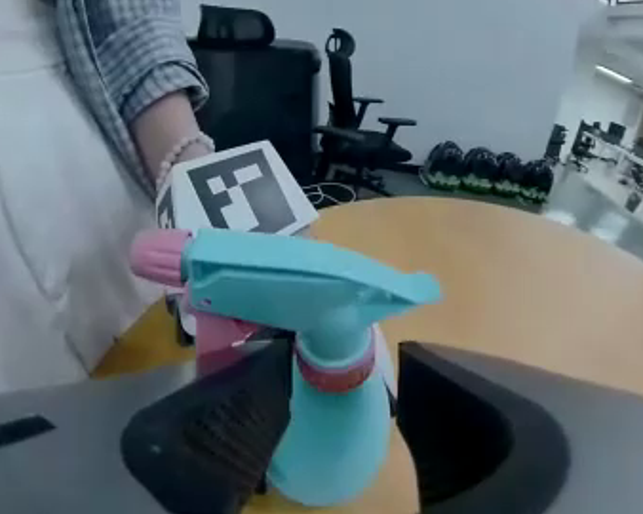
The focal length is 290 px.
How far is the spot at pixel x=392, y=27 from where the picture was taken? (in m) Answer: 1.80
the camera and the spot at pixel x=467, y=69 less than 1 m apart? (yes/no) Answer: No
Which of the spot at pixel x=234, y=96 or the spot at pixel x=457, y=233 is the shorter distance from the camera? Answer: spot at pixel x=457, y=233
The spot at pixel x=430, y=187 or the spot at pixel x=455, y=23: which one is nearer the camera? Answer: spot at pixel x=455, y=23
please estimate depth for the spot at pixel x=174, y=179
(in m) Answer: 0.14
